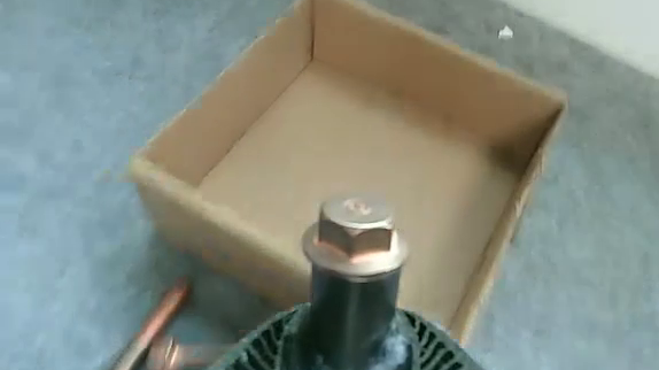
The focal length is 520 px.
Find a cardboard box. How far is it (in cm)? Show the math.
Position in the image: (218, 99)
Opposite edges: (275, 303), (403, 21)
Span in the image = √((403 - 275)² + (303 - 21)²) = 310 px
True span ≈ 15.8 cm
Distance = focal length · true span / span in the image = 520 · 15.8 / 310 = 26.5 cm
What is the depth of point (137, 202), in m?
0.260
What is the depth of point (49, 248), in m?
0.242
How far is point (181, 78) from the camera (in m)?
0.305
